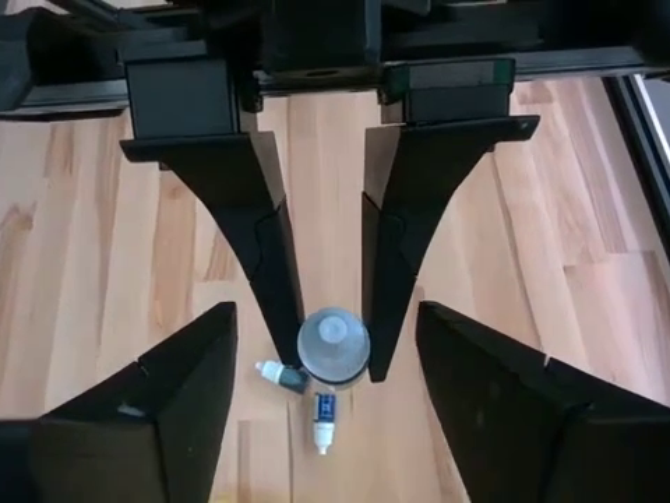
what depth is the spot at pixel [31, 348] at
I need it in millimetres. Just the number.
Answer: 405
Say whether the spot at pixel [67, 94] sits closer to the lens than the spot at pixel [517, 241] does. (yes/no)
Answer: yes
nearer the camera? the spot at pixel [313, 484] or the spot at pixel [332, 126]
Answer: spot at pixel [313, 484]
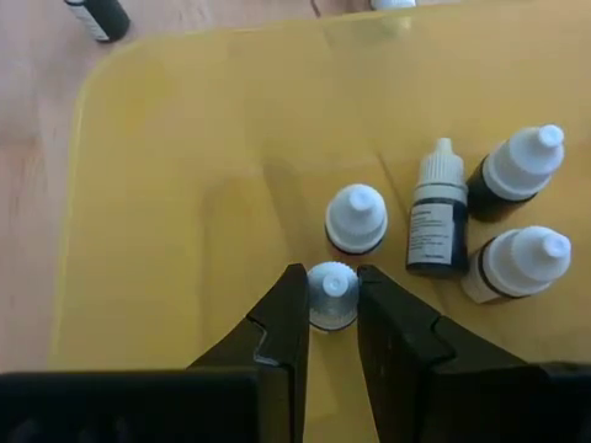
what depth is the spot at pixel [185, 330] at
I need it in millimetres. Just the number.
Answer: 142
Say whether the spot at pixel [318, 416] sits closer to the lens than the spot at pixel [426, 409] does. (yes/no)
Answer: no
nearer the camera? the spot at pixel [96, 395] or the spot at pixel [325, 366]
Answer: spot at pixel [96, 395]
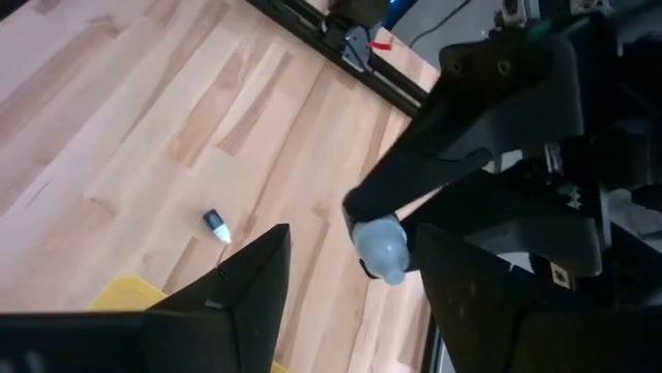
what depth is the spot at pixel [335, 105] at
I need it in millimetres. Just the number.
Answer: 622
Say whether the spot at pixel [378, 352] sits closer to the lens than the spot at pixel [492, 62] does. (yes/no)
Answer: no
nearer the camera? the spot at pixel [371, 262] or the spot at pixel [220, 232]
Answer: spot at pixel [371, 262]
